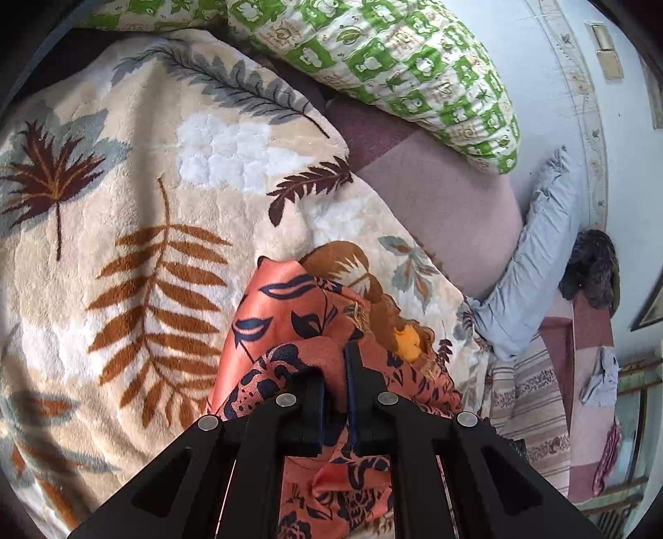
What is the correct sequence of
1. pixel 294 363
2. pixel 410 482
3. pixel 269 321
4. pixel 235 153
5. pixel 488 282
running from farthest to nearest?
1. pixel 488 282
2. pixel 235 153
3. pixel 269 321
4. pixel 294 363
5. pixel 410 482

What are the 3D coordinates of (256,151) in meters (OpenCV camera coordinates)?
(-0.072, -0.120, 0.208)

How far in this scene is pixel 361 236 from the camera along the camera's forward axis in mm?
315

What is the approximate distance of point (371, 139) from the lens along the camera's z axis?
0.319 m

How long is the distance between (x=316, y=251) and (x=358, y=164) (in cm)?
17.5

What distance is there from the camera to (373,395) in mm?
82

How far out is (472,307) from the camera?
1.872 feet

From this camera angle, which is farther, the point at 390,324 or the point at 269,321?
the point at 390,324

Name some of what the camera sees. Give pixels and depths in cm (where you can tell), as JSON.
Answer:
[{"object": "striped cloth", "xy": [535, 419]}, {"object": "cream leaf-patterned blanket", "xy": [124, 207], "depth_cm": 12.2}, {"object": "green-and-white pillow", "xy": [394, 54]}, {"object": "pale blue pillow", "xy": [535, 265], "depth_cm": 45.0}, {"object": "pink mattress", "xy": [439, 195], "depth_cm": 37.0}]

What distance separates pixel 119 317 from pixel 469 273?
574 mm

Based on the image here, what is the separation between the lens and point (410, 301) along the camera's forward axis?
1.217 ft

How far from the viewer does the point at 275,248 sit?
21.7 cm

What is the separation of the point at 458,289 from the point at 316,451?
0.553 metres

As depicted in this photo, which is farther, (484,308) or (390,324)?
(484,308)

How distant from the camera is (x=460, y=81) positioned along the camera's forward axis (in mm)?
186

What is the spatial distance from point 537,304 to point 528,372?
0.422 meters

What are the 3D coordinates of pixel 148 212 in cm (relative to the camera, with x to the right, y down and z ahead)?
(-13.0, -4.8, 14.2)

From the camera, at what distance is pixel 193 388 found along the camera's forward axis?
14.9cm
